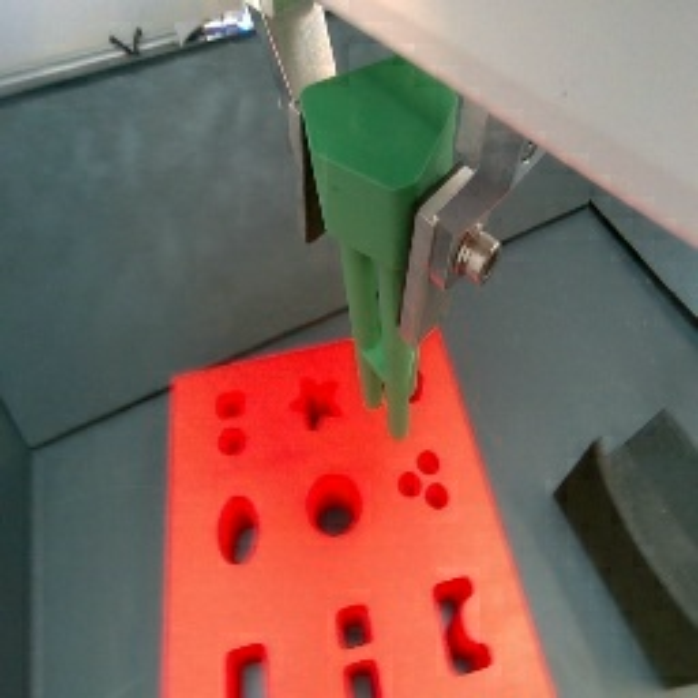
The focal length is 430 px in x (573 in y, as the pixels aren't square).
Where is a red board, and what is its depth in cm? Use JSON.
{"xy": [383, 563], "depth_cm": 28.8}
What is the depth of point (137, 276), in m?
0.38
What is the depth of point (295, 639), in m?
0.27
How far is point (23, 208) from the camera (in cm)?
35.2
